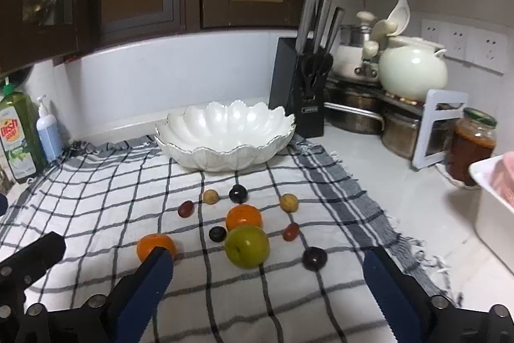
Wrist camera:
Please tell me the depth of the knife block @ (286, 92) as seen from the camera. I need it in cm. 54.9cm
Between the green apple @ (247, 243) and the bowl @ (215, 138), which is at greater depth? the bowl
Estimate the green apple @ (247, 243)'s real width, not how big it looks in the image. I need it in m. 0.049m
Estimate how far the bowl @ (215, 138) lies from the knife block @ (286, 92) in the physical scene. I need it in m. 0.193m
